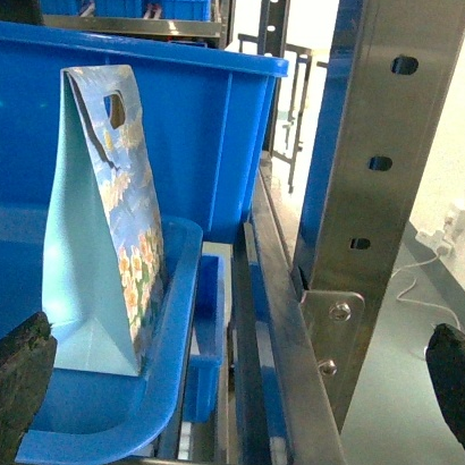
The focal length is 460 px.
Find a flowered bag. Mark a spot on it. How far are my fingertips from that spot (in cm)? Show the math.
Where the fingertips would meet: pixel (241, 329), depth ≈ 10.1 cm
Flowered bag: pixel (104, 273), depth ≈ 23.2 cm
Forward = object depth - fingertip depth = 23.2 - 10.1 = 13.1 cm
Right of the fingertips ≈ -5.8 cm
Down from the fingertips ≈ 0.1 cm
Straight-line distance = √(forward² + right² + down²) = √(13.1² + (-5.8)² + 0.1²) = 14.3 cm
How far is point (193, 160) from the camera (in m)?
0.386
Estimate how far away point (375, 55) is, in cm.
21.1
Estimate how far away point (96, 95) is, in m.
0.215
